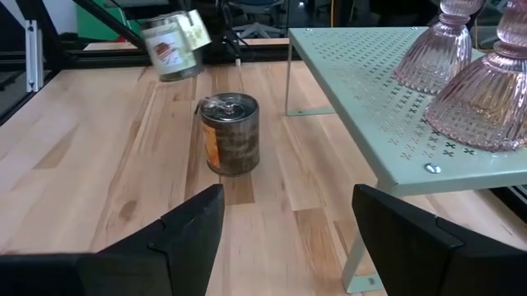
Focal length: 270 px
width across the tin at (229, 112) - 7.0 centimeters
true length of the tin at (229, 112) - 11.1 centimeters
